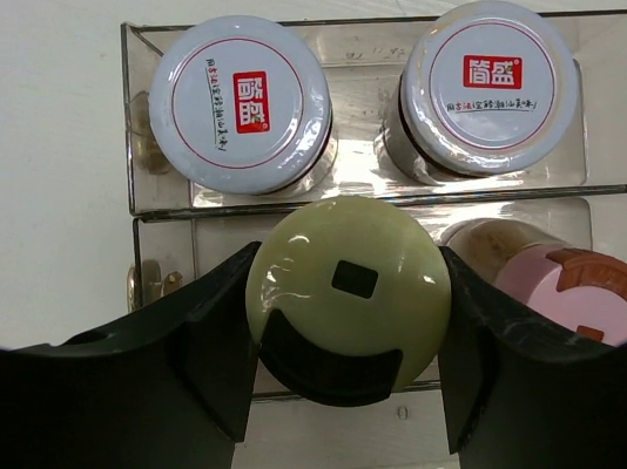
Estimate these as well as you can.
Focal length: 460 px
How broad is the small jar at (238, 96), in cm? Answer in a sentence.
The real-world width of the small jar at (238, 96) is close to 6.1cm.
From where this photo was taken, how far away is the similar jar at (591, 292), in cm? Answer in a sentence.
The scene depth at the similar jar at (591, 292) is 14.9cm.
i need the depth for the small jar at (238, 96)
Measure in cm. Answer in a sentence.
As far as I can tell, the small jar at (238, 96) is 15.5cm from the camera.
